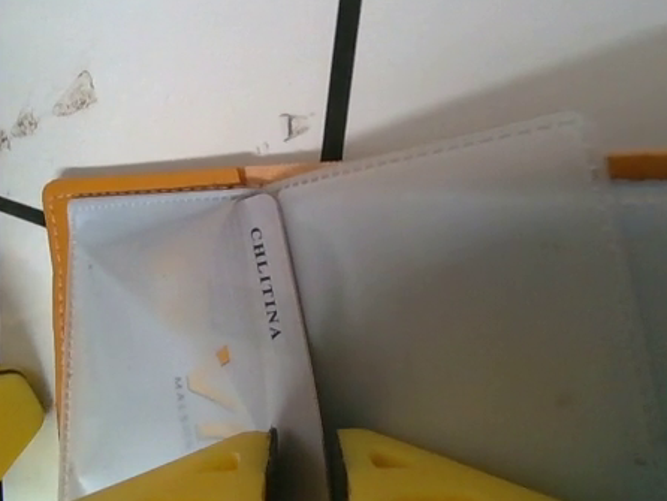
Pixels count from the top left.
Which sits further from the lens, the spot at (x=383, y=483) or the spot at (x=162, y=105)?
spot at (x=162, y=105)
Please report the distance between the lens and the spot at (x=41, y=452). Measure in centimetres.
15.5
Are the camera and the spot at (x=180, y=489) separated by more than 12 cm?
No.
What's the distance between the spot at (x=162, y=105) and the spot at (x=383, y=483), in centimetres?
7.9
